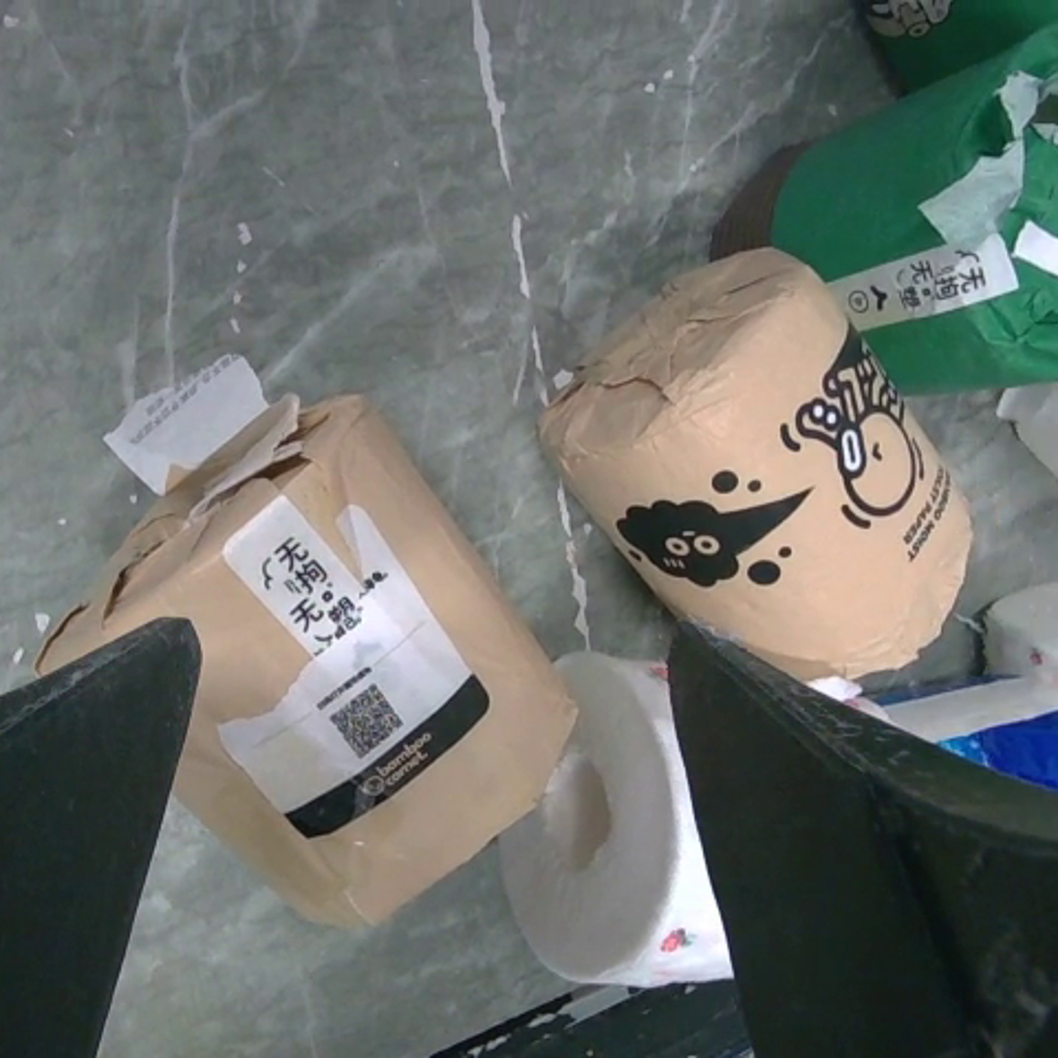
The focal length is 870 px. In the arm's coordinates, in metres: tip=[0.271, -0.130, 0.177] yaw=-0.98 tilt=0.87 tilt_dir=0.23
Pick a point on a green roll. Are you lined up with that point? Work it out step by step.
Green roll: pixel (1006, 166)
Where the gripper would land if lowered vertically: (364, 592)
Offset right in the picture ≈ 0.176 m
Offset up in the picture ≈ 0.114 m
Picture right, in the arm's axes = (cos(yaw), sin(yaw)) = (cos(-0.98), sin(-0.98)) = (0.557, -0.830)
Picture up, in the arm's axes = (-sin(yaw), cos(yaw)) = (0.830, 0.557)
Move = offset right · picture right + offset up · picture up = 0.176 · (0.557, -0.830) + 0.114 · (0.830, 0.557) = (0.193, -0.083) m
Goal = tip + move = (0.271, -0.130) + (0.193, -0.083) = (0.464, -0.213) m
Distance to move = √(0.193² + (-0.083)²) = 0.210 m
Lined up (within 0.02 m)? 0.210 ≥ 0.02, so no
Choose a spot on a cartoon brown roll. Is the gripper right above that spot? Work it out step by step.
Cartoon brown roll: pixel (737, 439)
Where the gripper would land if lowered vertically: (364, 592)
Offset right in the picture ≈ 0.113 m
Offset up in the picture ≈ 0.040 m
Picture right, in the arm's axes = (cos(yaw), sin(yaw)) = (cos(-0.98), sin(-0.98)) = (0.557, -0.830)
Picture up, in the arm's axes = (-sin(yaw), cos(yaw)) = (0.830, 0.557)
Move = offset right · picture right + offset up · picture up = 0.113 · (0.557, -0.830) + 0.040 · (0.830, 0.557) = (0.096, -0.072) m
Goal = tip + move = (0.271, -0.130) + (0.096, -0.072) = (0.367, -0.202) m
Distance to move = √(0.096² + (-0.072)²) = 0.120 m
Lined up (within 0.02 m)? 0.120 ≥ 0.02, so no
